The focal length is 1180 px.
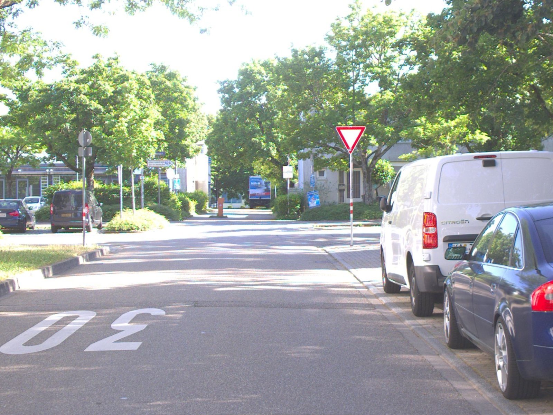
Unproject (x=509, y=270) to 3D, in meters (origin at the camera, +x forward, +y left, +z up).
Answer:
(9.17, -1.80, -0.48)

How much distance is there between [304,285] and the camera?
19.1 meters

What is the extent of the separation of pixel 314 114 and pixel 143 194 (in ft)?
32.7

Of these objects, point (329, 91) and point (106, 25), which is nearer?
point (106, 25)

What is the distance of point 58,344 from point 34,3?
13.9 metres

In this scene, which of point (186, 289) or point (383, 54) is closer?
point (186, 289)

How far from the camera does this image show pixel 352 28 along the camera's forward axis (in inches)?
2330

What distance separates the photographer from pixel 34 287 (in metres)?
19.2

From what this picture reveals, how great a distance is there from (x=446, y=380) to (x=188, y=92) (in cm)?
5188

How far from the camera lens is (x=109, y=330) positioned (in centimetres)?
1314

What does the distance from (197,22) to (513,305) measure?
20.4 metres

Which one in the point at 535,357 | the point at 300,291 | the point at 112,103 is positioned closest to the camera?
the point at 535,357

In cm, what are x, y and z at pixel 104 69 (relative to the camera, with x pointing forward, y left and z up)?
(5575, 812, 646)

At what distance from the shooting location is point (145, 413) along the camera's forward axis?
26.9 feet

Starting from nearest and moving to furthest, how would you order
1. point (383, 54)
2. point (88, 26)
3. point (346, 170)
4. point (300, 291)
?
1. point (300, 291)
2. point (88, 26)
3. point (383, 54)
4. point (346, 170)

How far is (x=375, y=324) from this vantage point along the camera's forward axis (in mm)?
13788

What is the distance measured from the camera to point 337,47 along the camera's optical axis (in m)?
58.3

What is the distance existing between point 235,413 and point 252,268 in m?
14.6

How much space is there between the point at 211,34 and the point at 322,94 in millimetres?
33250

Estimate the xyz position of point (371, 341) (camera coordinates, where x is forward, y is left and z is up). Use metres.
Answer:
(12.21, -0.97, -1.37)

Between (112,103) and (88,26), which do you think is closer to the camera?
(88,26)

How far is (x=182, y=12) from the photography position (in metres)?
27.9

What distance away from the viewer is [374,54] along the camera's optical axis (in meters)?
57.8
